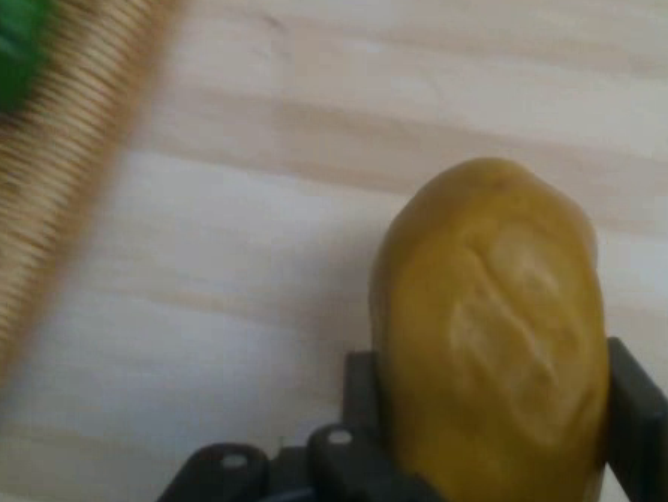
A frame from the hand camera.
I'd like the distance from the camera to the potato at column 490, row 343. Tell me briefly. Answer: I'd say 6.2 in.
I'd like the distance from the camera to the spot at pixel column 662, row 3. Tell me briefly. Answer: 11.0 in from the camera.
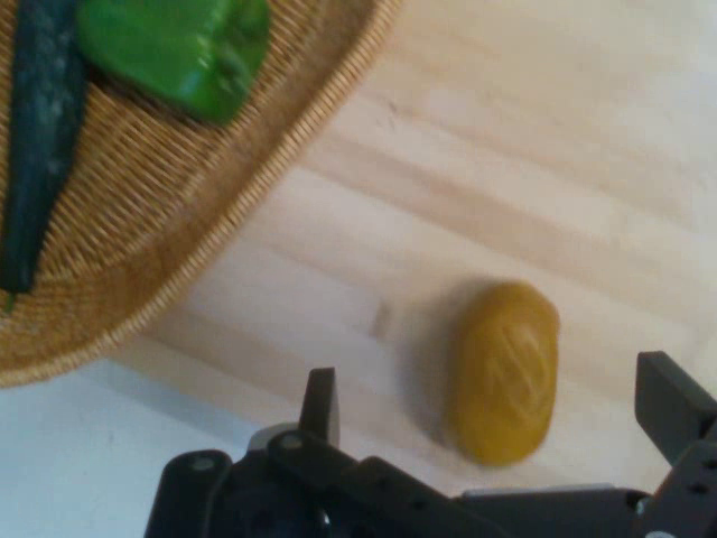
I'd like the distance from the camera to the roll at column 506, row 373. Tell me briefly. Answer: I'd say 11.9 in.
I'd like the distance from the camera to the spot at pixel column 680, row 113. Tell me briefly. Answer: 13.5 in from the camera.
